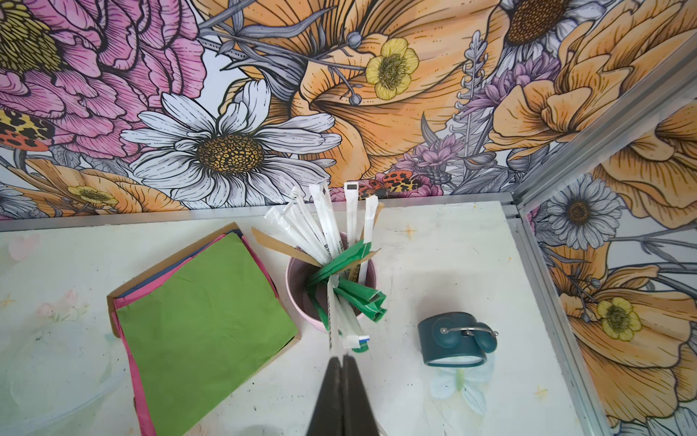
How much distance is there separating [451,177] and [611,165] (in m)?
0.23

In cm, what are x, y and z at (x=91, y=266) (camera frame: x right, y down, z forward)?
(-44.6, 5.8, 43.3)

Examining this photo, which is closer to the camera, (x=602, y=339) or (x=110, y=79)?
(x=110, y=79)

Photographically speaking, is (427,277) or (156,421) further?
(427,277)

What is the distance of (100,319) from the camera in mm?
400

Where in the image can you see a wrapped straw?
[332,320]

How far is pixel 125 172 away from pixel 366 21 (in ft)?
1.37

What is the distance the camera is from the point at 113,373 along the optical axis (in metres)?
0.37

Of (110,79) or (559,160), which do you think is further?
(559,160)

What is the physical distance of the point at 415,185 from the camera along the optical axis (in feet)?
1.60

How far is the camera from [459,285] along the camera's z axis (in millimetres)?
434

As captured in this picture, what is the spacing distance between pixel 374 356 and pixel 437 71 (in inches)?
14.94

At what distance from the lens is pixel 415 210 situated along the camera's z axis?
19.27 inches

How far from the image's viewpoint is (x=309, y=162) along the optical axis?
40.3 centimetres

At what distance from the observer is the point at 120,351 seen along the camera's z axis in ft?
1.26

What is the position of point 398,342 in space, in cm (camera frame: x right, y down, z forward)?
(9.1, 16.9, 39.7)

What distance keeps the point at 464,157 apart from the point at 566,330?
0.36 meters

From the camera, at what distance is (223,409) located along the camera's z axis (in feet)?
1.17
